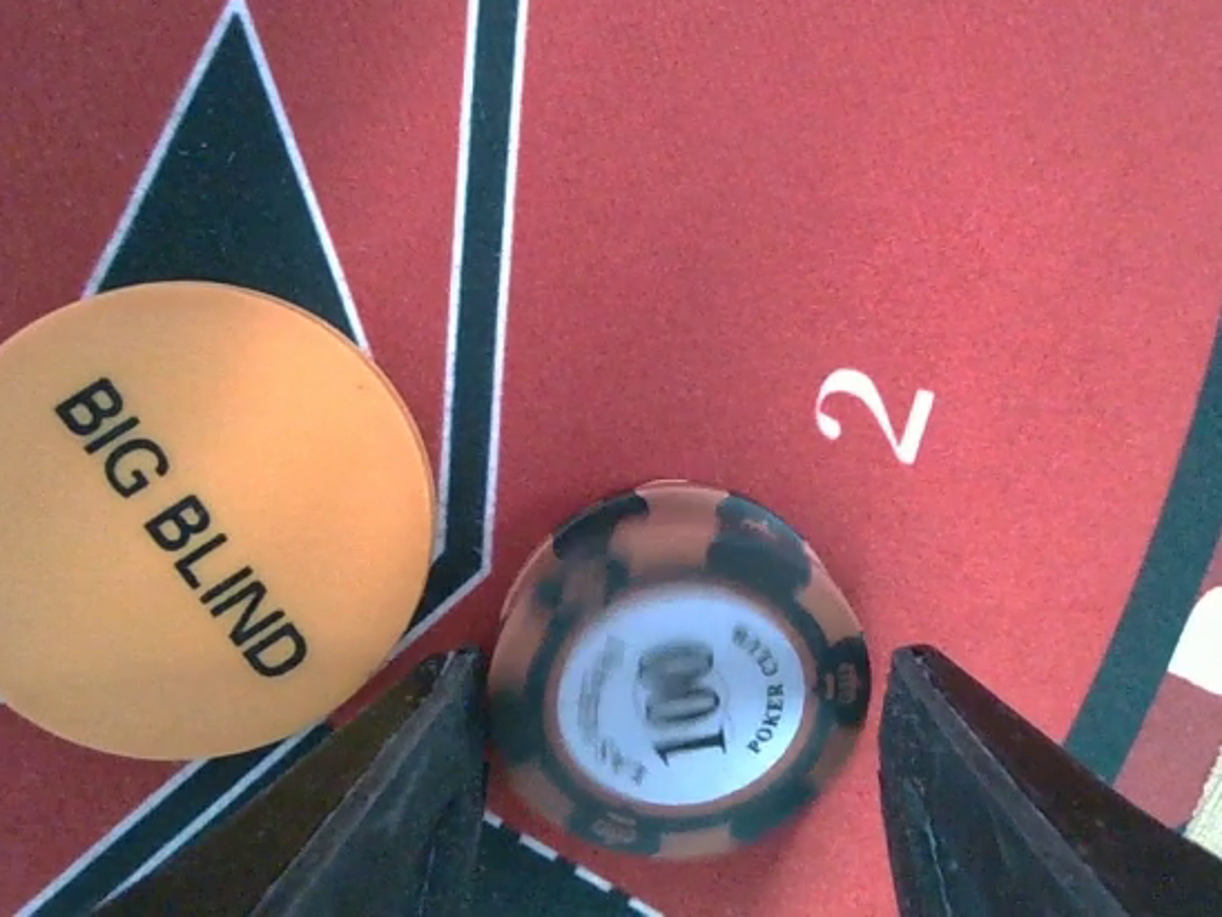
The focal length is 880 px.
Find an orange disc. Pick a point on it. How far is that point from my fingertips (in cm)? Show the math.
Where the fingertips would meet: at (681, 704), depth ~ 9.5 cm
Orange disc: at (199, 487), depth ~ 8.8 cm
Forward = object depth - fingertip depth = 8.8 - 9.5 = -0.7 cm
Right of the fingertips ~ -4.9 cm
Down from the fingertips ~ -2.4 cm
Straight-line distance = sqrt(forward**2 + right**2 + down**2) = sqrt((-0.7)**2 + (-4.9)**2 + (-2.4)**2) = 5.5 cm
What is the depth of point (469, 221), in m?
0.093
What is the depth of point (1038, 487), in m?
0.106
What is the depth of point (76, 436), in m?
0.086
